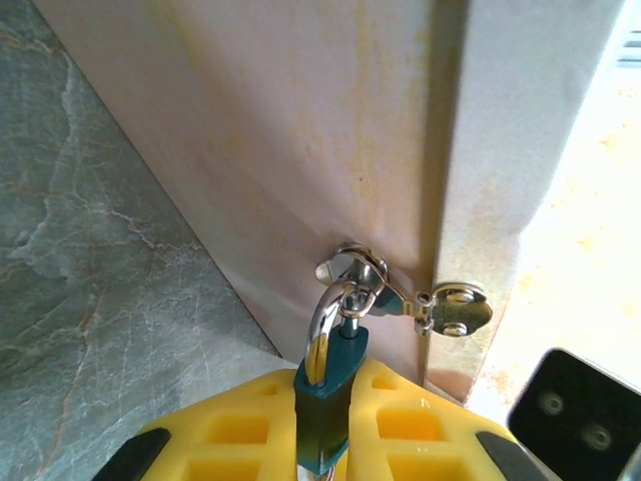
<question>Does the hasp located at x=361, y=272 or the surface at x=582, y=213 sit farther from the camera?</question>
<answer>Comparing the hasp located at x=361, y=272 with the surface at x=582, y=213, the object at greater depth is the surface at x=582, y=213.</answer>
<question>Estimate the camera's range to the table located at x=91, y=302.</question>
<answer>Looking through the camera, the table located at x=91, y=302 is about 91 millimetres away.</answer>
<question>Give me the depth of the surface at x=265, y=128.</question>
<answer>The camera depth at the surface at x=265, y=128 is 66 millimetres.</answer>
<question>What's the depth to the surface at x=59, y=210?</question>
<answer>The depth of the surface at x=59, y=210 is 79 millimetres.</answer>
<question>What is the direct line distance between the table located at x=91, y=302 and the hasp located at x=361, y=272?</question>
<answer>Measured in 3D, the distance from the table located at x=91, y=302 to the hasp located at x=361, y=272 is 63 millimetres.</answer>
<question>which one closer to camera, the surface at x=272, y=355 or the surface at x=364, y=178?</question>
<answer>In this photo, of the surface at x=272, y=355 and the surface at x=364, y=178, the one closer to the camera is the surface at x=364, y=178.</answer>
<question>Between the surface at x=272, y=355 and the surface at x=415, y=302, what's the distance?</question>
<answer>Measured in 3D, the distance from the surface at x=272, y=355 to the surface at x=415, y=302 is 119 millimetres.</answer>
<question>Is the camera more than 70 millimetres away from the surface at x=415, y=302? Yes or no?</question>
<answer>Yes</answer>
